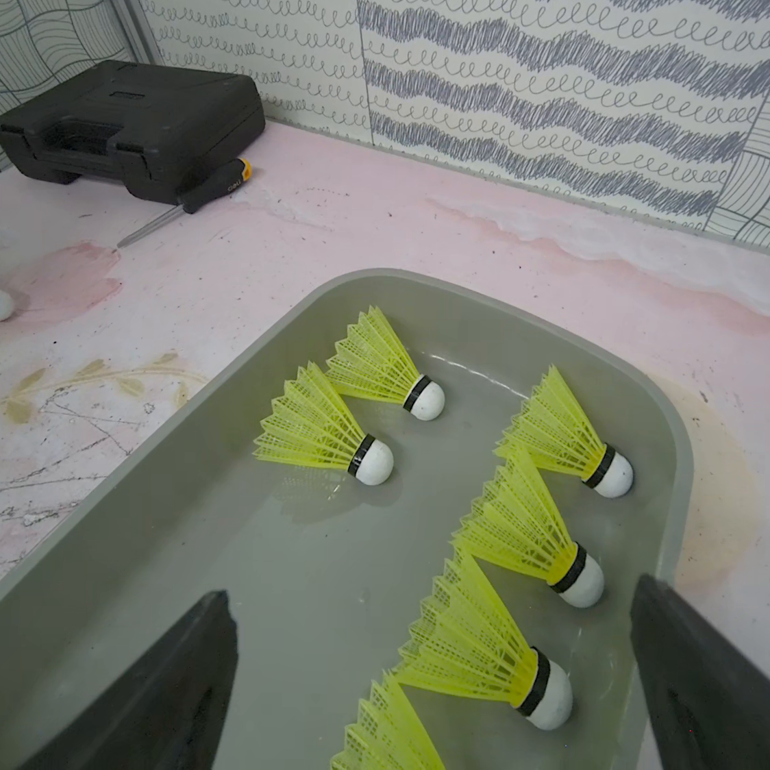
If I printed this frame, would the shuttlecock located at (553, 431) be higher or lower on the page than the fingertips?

In the frame, the shuttlecock located at (553, 431) appears higher than the fingertips.

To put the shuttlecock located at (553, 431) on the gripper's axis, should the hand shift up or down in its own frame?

In the gripper's own frame, pointing straight at the shuttlecock located at (553, 431) requires the gripper to move down.

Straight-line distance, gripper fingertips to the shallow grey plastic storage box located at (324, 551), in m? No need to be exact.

It's 0.20 m.

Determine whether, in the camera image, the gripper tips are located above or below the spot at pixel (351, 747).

In the camera image, the gripper tips are above the spot at pixel (351, 747).

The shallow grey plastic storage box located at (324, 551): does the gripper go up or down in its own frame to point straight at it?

To aim directly at the shallow grey plastic storage box located at (324, 551), the end effector must shift, in its own frame, down.

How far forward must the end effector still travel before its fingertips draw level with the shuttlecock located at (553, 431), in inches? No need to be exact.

Still 6 in.

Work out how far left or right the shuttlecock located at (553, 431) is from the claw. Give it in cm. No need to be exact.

Roughly 7 cm right for the shuttlecock located at (553, 431).

